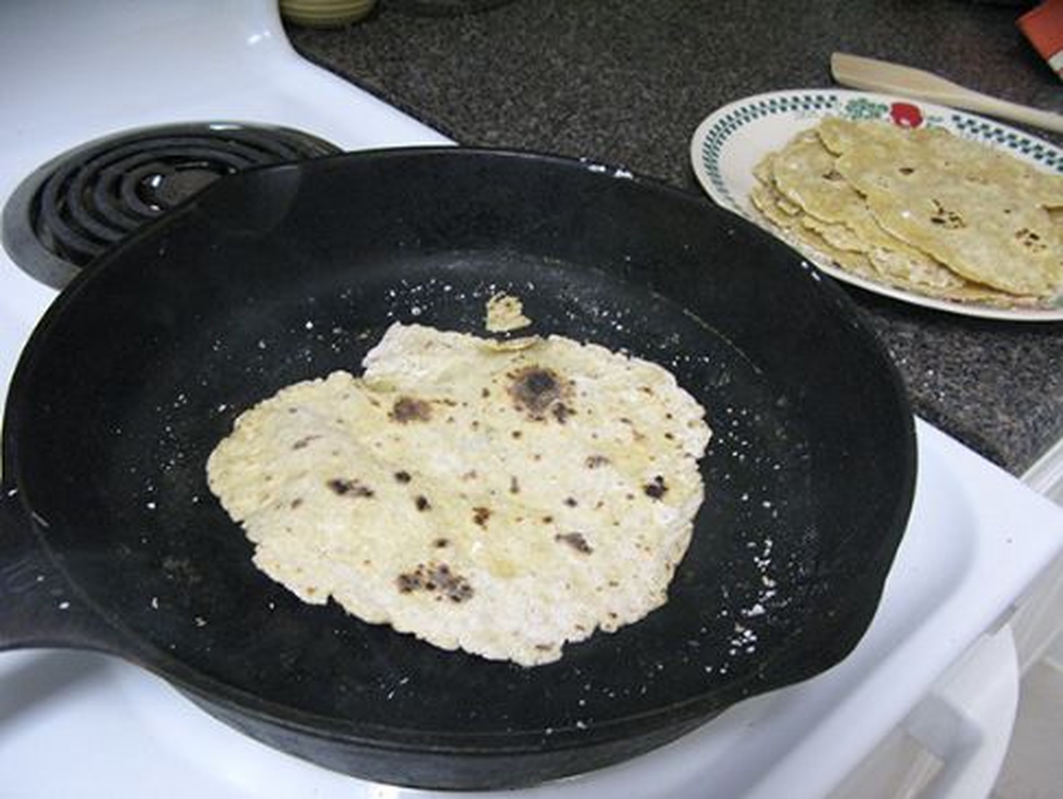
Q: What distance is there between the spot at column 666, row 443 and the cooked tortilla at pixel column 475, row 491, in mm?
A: 71 millimetres
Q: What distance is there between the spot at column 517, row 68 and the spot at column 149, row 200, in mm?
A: 230 millimetres
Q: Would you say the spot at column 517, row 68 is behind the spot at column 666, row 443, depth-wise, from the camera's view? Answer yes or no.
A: yes
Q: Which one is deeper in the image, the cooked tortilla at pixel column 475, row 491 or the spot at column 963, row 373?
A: the spot at column 963, row 373
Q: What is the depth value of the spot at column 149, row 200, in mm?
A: 656 millimetres
